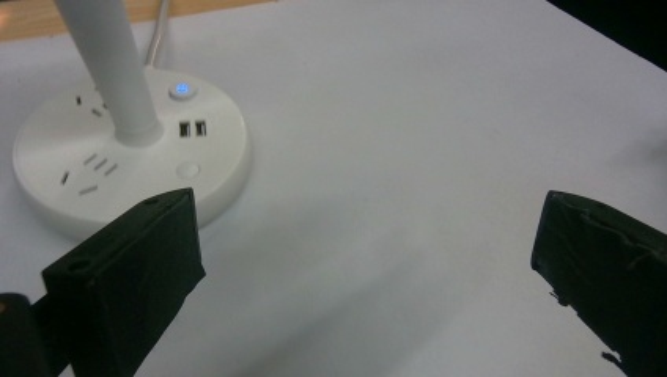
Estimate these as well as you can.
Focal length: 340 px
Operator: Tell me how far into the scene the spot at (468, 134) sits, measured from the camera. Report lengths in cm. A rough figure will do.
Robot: 28
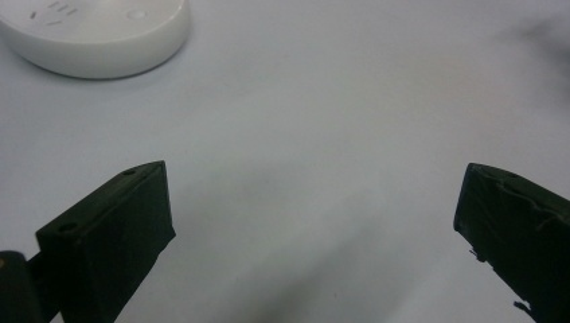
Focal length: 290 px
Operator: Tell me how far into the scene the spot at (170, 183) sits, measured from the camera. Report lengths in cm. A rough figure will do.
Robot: 16
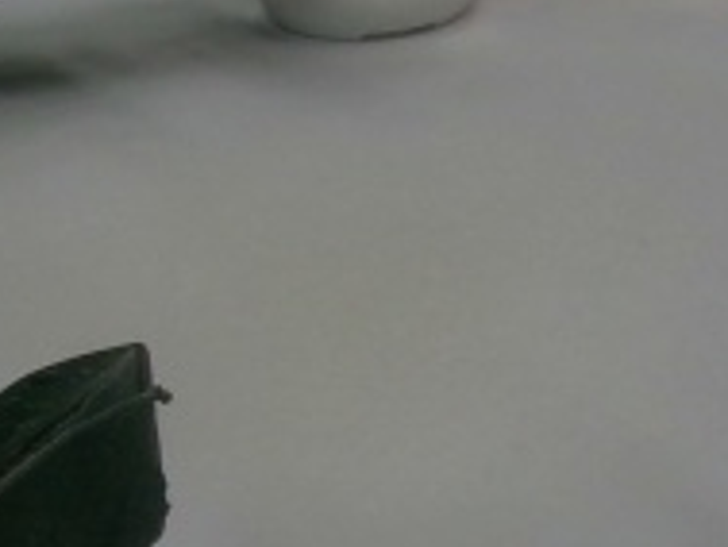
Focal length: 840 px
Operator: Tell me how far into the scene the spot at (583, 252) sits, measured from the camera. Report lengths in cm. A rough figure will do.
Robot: 26
